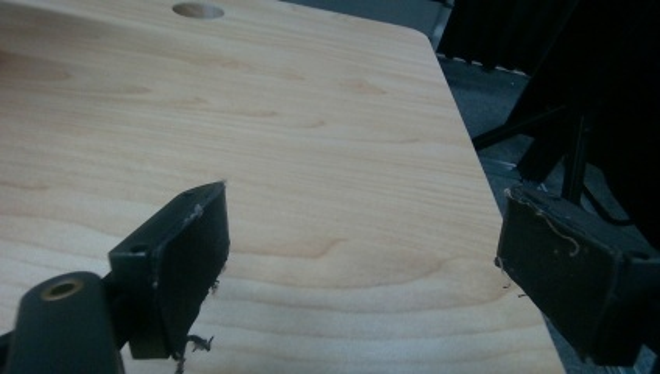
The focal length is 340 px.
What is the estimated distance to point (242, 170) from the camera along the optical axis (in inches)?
7.17

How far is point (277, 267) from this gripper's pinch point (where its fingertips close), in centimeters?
5.1

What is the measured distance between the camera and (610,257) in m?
0.063

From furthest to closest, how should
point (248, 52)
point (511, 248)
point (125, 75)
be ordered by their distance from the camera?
point (248, 52)
point (125, 75)
point (511, 248)

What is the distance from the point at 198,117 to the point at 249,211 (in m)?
0.084

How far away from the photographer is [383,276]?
5.88 inches

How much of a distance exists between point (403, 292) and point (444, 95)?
0.207m

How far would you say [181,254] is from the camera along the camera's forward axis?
2.76 inches

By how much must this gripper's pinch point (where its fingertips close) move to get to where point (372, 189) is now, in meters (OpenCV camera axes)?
(0.015, -0.005, 0.077)

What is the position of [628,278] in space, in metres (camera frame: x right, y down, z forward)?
(0.055, 0.017, 0.062)

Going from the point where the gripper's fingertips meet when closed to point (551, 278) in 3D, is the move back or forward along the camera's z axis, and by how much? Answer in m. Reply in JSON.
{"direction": "back", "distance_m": 0.036}

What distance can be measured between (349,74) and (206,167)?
166 millimetres

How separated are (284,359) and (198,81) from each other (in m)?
0.198

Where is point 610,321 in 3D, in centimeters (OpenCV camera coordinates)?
(5.4, 2.6, 6.5)

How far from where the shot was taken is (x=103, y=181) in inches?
6.29

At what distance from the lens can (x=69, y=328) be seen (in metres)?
0.050

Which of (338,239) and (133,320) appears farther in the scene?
(338,239)

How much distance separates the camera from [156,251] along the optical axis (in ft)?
0.204

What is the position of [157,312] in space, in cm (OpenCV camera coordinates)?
(-3.2, 2.4, 6.3)

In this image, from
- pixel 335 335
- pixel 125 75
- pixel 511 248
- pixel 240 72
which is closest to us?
pixel 511 248

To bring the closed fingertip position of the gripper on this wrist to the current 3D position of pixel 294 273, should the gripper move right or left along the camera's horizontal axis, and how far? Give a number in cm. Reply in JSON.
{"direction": "left", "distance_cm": 2.3}

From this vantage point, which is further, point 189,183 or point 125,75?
point 125,75

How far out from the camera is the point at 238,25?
32.9cm

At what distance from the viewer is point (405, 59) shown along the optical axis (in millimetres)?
341

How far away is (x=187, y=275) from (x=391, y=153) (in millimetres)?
167

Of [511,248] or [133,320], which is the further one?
[511,248]

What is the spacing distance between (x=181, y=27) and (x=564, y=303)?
341mm
